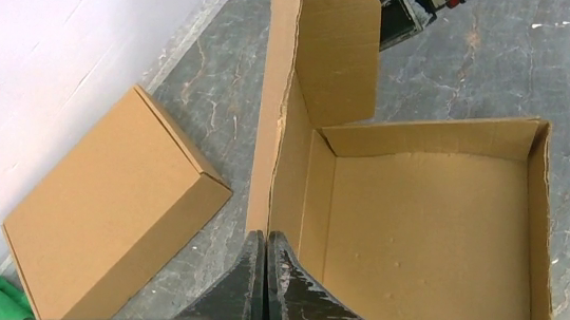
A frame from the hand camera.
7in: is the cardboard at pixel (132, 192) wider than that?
yes
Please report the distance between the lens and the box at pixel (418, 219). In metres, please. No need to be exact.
around 0.38m
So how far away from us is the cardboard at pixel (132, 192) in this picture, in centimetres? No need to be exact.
around 47cm
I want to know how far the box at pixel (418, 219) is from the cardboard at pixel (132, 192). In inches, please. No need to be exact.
around 12in
